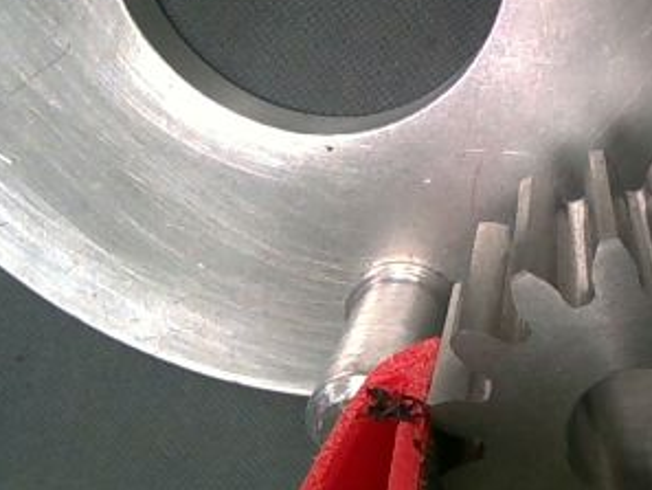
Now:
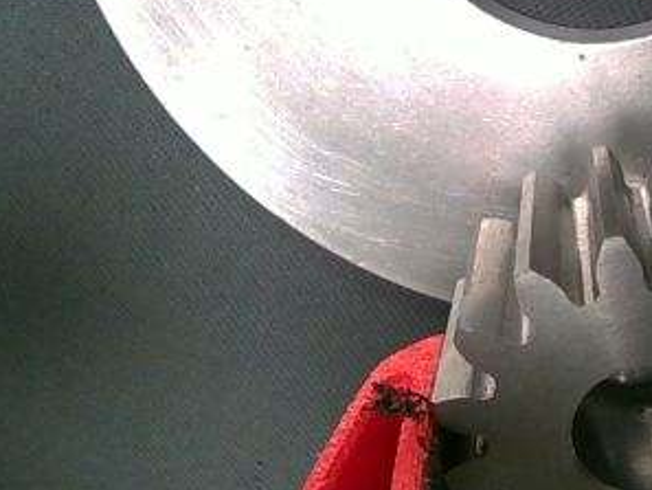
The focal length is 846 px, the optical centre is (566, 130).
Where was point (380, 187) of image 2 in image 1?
[164, 282]
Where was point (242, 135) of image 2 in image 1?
[18, 235]
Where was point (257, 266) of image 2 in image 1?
[61, 355]
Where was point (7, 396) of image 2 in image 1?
out of view
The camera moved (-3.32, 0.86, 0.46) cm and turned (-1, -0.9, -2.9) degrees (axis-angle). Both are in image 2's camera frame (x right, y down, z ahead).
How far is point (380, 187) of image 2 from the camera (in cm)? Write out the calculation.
In image 1: (164, 282)
Lens distortion: small
Corrected for the turn = (164, 282) rotated by (1, 0.9, 2.9) degrees = (175, 246)
Shift in x = 175 − 380 = -205 px
Pixels from centre = 175 − 566 = -391 px
Depth = (focal length × move right − pixels from centre × move ahead) ÷ shift = (846 × (-3.32) − (-391) × 0.46) ÷ (-205) = (-2808.72 − (-179.86)) ÷ (-205) = -2628.86 ÷ (-205) = 12.8 cm
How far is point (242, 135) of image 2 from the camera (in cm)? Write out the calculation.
In image 1: (18, 235)
Lens distortion: too large to triangulate
Estimated depth ≈ 11.9 cm
